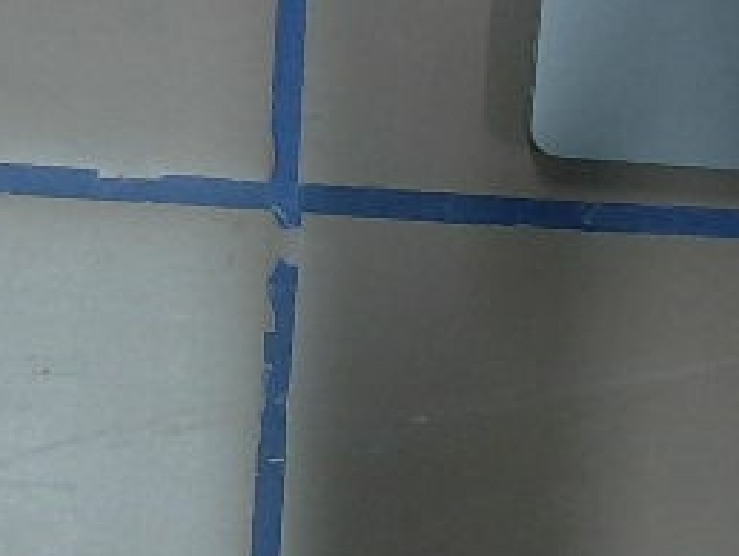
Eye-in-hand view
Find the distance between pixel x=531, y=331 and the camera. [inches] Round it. 18 in
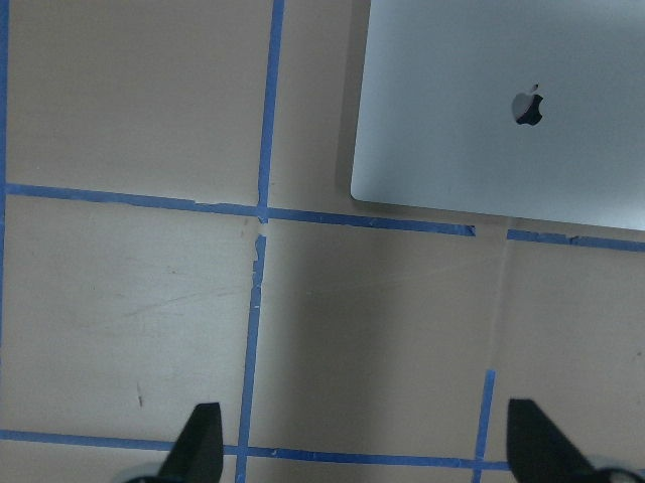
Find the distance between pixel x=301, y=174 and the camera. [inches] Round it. 17 in
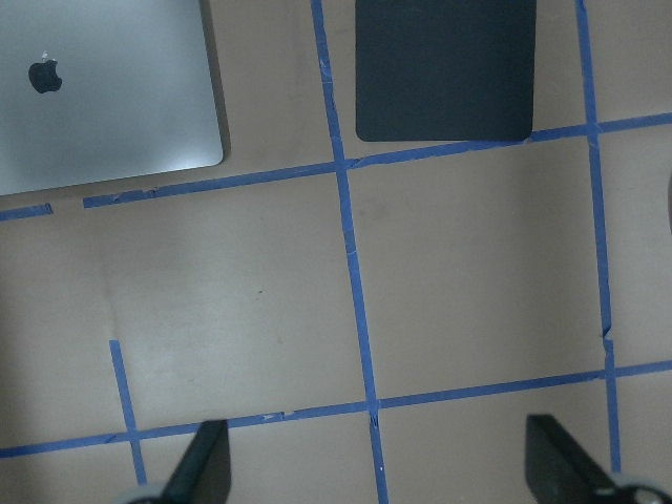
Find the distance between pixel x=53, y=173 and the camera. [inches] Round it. 18 in
